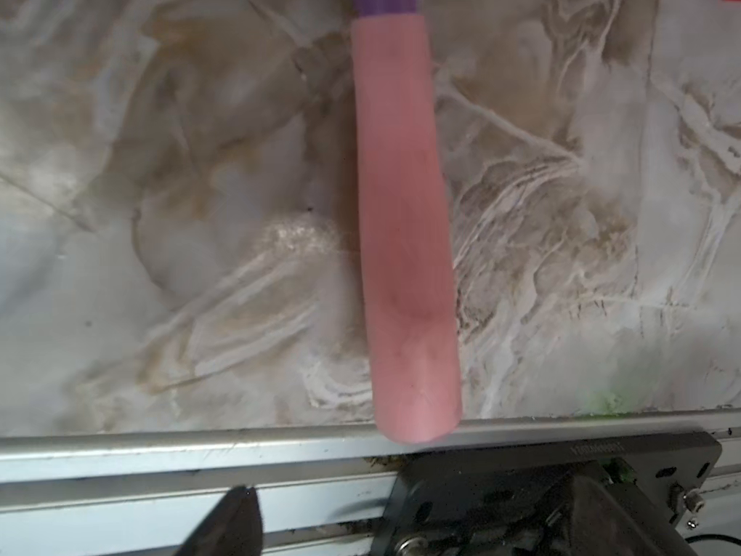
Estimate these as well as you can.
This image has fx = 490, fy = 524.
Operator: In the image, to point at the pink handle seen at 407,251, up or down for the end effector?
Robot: Camera frame says up.
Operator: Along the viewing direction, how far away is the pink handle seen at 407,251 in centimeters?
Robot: Its depth is about 11.7 cm.
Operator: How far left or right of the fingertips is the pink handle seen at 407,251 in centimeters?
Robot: For the pink handle seen at 407,251: 0.2 cm left.
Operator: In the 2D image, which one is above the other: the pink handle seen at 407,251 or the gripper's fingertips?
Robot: In the 2D image, the pink handle seen at 407,251 is above the gripper's fingertips.
